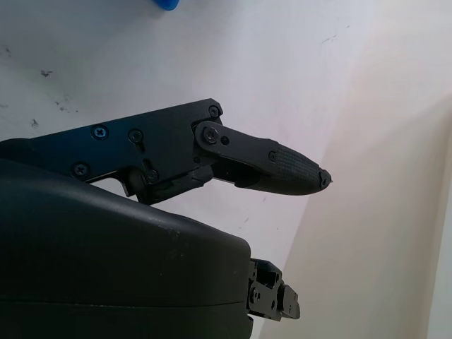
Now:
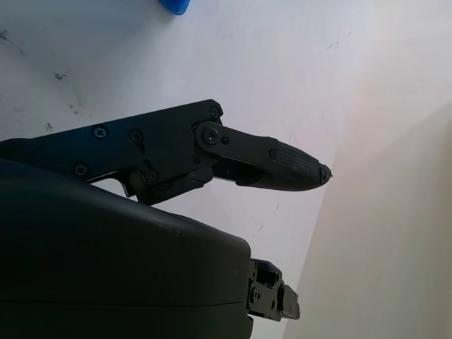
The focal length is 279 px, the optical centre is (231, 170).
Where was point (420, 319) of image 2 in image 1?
[396, 311]
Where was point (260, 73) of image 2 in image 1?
[252, 69]
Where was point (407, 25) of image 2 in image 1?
[406, 21]
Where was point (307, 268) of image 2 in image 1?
[292, 260]
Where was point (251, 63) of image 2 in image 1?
[243, 59]
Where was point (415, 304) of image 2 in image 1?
[392, 297]
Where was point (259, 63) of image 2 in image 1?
[252, 59]
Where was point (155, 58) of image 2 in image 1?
[144, 55]
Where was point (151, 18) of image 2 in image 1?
[141, 14]
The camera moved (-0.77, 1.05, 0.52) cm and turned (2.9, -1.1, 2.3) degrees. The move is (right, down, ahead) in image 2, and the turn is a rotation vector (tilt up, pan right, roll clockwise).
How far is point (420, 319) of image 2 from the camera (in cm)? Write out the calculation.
Match in image 1: (396, 311)
Lens distortion: small
Without the rotation = (396, 311) rotated by (-2.9, 1.1, -2.3) degrees = (414, 324)
Parallax in x = 414 − 420 = -6 px, too small to triangulate
Depth by eye ≈ 48.0 cm
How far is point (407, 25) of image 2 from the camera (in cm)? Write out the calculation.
Match in image 1: (406, 21)
Lens distortion: small
Without the rotation = (406, 21) rotated by (-2.9, 1.1, -2.3) degrees = (403, 30)
Parallax in y = 30 − 25 = 5 px, too small to triangulate
Depth by eye ≈ 64.4 cm
